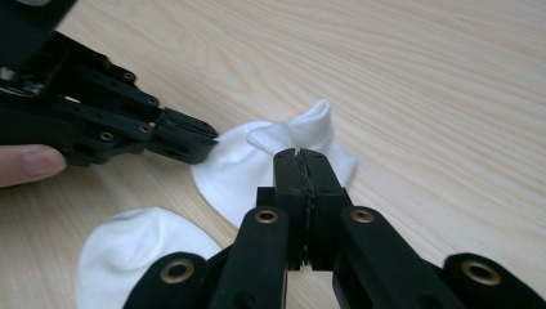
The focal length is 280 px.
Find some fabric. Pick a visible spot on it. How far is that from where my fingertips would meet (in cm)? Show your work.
Where the fingertips would meet: at (294, 170), depth ≈ 11.2 cm
Fabric: at (147, 233), depth ≈ 17.4 cm
Ahead = object depth - fingertip depth = 17.4 - 11.2 = 6.2 cm
Right of the fingertips ≈ -8.7 cm
Down from the fingertips ≈ 4.3 cm
Total distance = √(ahead² + right² + down²) = √(6.2² + (-8.7)² + 4.3²) = 11.5 cm
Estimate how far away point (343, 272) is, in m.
0.071
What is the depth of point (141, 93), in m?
0.174
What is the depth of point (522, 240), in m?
0.155
